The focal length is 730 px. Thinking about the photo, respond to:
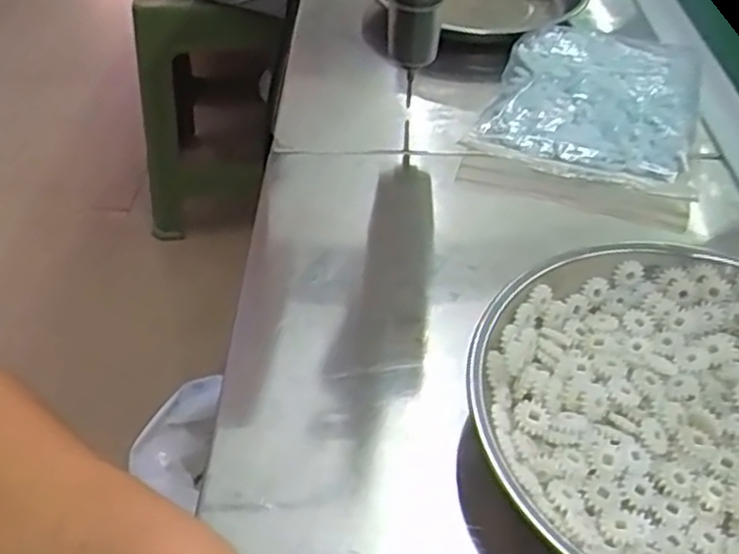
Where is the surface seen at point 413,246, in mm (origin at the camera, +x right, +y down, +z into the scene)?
(25, -17, 408)

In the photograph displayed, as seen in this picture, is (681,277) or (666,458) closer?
(666,458)

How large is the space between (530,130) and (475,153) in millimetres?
39

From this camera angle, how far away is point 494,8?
70.1cm

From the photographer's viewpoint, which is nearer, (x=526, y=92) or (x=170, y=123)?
(x=526, y=92)

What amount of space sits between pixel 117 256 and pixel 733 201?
1.273 m

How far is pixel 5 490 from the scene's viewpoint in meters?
0.212

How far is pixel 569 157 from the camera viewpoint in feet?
1.516

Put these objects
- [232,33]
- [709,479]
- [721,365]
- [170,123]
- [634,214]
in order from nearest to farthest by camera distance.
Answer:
1. [709,479]
2. [721,365]
3. [634,214]
4. [232,33]
5. [170,123]

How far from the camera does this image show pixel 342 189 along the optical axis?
481 millimetres

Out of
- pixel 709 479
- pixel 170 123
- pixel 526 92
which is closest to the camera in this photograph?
pixel 709 479

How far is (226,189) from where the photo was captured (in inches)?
51.20

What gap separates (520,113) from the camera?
49.0cm

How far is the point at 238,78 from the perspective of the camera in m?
1.434

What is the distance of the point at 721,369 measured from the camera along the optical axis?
332 mm

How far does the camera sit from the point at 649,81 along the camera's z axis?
50.3 centimetres

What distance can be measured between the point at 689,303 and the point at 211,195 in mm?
1081

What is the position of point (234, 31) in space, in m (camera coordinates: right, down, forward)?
(-0.207, -0.378, 1.124)

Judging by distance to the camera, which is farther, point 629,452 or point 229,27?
point 229,27

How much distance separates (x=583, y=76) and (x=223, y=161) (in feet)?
2.902

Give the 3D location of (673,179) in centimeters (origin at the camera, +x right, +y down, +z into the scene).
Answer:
(18.8, -6.0, 45.1)

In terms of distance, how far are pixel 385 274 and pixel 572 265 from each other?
100 millimetres

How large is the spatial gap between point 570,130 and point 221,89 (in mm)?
1159
